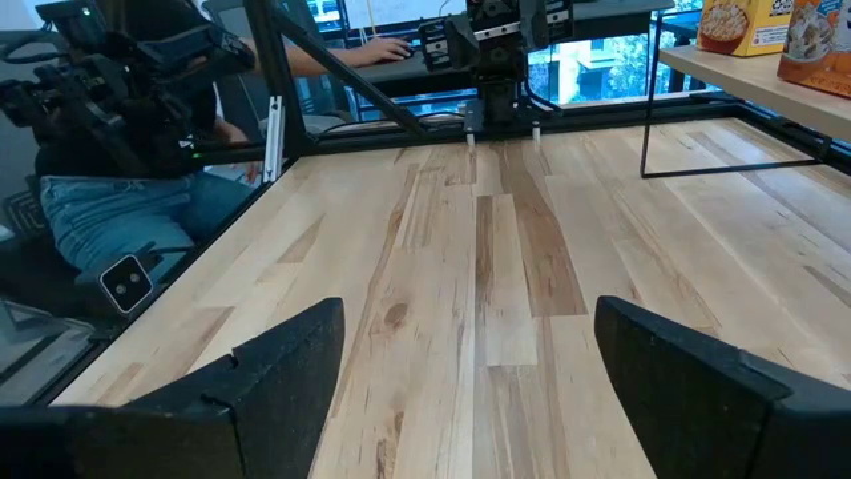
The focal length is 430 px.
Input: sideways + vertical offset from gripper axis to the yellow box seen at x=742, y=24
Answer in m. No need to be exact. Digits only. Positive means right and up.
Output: 0.25, 0.10
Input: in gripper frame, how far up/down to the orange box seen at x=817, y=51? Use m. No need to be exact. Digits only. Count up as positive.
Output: 0.07
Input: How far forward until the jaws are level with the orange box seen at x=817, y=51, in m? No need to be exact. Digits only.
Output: 0.19
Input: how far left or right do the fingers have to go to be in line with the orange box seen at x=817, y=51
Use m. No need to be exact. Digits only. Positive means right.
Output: 0.22
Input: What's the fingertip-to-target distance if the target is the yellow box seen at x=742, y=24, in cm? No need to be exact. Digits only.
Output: 41
